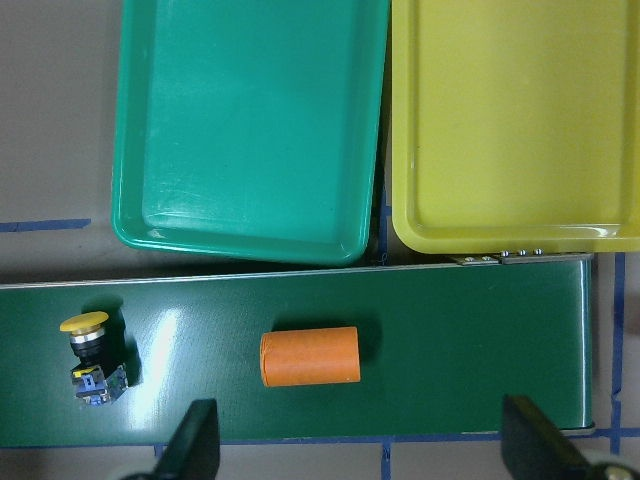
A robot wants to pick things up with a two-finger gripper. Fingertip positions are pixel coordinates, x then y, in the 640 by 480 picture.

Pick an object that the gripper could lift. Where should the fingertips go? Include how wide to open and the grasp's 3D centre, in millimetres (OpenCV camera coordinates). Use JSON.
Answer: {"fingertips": [[71, 363], [121, 350]], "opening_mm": 48, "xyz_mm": [-201, 104, 413]}

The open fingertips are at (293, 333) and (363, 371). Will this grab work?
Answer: No

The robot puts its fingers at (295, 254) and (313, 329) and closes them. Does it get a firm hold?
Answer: No

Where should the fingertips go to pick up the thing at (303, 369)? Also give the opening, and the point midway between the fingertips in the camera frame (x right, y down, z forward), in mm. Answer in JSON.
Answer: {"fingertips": [[308, 316], [314, 390]], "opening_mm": 66, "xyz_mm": [-9, 99, 404]}

